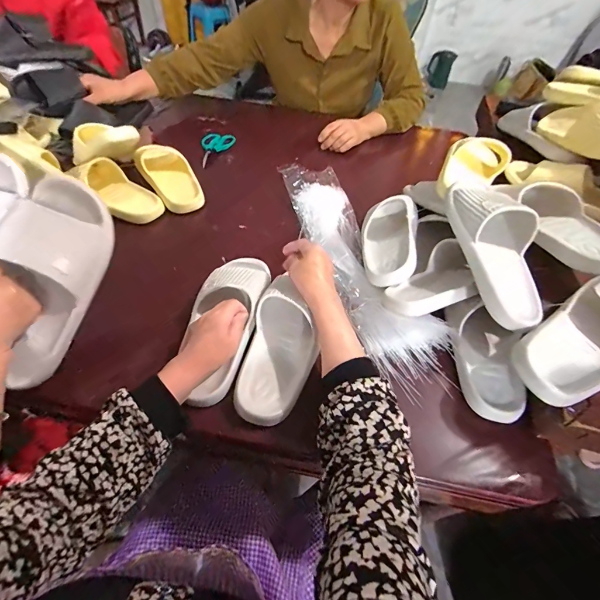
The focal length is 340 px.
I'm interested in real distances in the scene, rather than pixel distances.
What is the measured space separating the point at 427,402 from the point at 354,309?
0.178m

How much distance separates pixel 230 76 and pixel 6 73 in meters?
0.533

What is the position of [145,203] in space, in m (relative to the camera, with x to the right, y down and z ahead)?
(-0.316, -0.196, 0.700)

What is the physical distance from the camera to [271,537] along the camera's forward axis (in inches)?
23.67

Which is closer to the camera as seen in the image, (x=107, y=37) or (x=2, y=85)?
(x=2, y=85)

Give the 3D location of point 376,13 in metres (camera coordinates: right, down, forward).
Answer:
(0.208, -0.775, 0.927)

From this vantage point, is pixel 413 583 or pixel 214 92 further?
pixel 214 92

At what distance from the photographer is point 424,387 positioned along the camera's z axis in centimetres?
49.9

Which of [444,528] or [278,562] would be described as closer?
[278,562]

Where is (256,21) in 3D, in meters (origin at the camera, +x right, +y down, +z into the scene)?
(-0.118, -0.756, 0.931)

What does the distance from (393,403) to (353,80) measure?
101.9cm

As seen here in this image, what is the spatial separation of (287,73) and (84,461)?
1.091 metres

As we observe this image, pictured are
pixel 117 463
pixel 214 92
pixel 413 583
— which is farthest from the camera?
pixel 214 92

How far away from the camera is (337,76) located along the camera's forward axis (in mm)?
1034

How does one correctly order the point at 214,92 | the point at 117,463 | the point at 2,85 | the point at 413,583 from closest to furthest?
the point at 413,583
the point at 117,463
the point at 2,85
the point at 214,92

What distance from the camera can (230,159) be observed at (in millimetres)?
882

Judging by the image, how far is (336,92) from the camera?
105.5 cm

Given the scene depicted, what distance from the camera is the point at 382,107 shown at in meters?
0.993

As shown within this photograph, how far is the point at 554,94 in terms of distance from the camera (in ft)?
2.433

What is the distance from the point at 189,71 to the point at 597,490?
6.114 feet

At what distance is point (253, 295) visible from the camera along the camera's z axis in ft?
1.711

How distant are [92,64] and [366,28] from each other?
74.5 cm

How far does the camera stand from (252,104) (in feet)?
3.485
